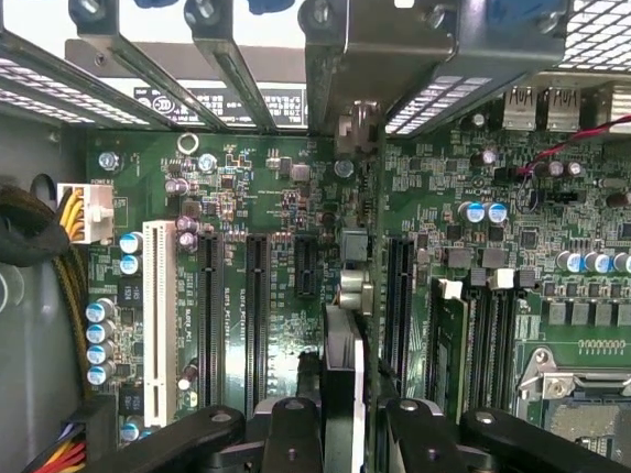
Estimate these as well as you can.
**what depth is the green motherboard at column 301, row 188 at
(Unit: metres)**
It's about 0.188 meters away.

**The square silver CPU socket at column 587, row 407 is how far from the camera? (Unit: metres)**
About 0.194 meters from the camera.

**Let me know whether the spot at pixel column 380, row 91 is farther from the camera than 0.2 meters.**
No

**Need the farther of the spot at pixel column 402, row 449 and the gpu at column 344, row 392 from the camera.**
Looks like the gpu at column 344, row 392.

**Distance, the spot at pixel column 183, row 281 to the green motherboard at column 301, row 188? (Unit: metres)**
They're about 0.065 meters apart.

